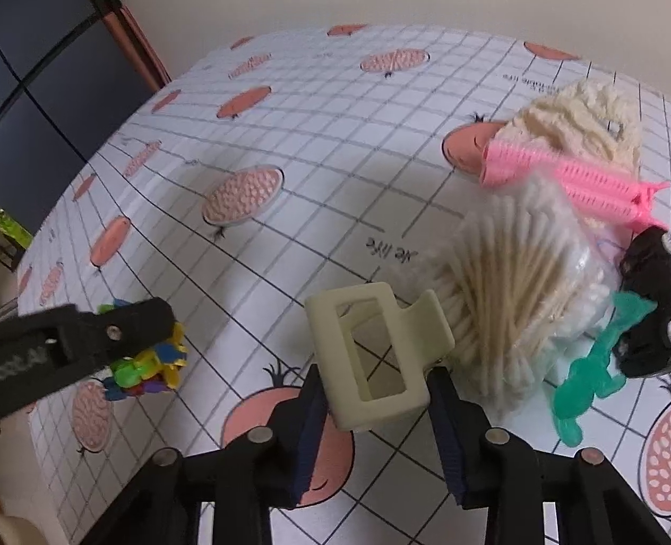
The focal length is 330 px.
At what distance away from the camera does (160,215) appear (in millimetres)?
268

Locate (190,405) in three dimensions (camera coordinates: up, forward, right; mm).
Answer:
(-73, 161, -84)

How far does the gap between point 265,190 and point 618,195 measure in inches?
8.63

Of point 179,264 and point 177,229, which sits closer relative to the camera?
point 179,264

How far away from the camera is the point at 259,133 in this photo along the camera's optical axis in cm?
27.9

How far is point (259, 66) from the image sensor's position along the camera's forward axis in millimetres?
400

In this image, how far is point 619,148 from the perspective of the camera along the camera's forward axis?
11.2 cm

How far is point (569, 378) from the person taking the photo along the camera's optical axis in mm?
84

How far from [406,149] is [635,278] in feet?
0.525

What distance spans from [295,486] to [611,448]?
0.127 m

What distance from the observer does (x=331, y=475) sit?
4.78 inches

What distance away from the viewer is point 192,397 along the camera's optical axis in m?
0.163

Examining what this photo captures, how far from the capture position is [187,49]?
0.892 m

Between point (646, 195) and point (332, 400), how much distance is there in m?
0.170

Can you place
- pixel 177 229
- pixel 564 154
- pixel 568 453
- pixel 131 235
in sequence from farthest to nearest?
pixel 131 235 → pixel 177 229 → pixel 564 154 → pixel 568 453

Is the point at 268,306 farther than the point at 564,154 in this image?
Yes

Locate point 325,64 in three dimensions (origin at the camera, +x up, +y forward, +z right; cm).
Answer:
(24.3, 32.7, -1.9)

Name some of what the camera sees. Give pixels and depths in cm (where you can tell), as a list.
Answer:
- black toy car (659, 268)
- pink hair clip (581, 179): 11.1 cm
